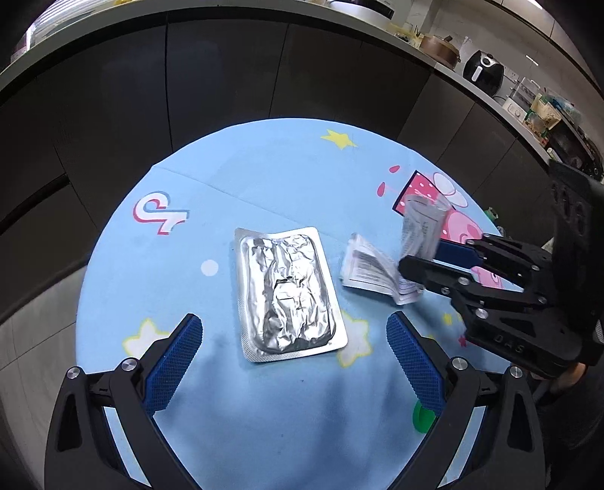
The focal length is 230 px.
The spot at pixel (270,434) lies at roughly 10.9 centimeters from the camera.
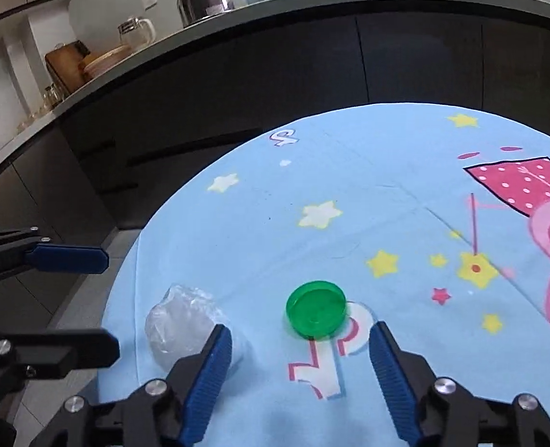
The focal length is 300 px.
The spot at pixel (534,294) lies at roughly 13.1 centimeters from the camera.
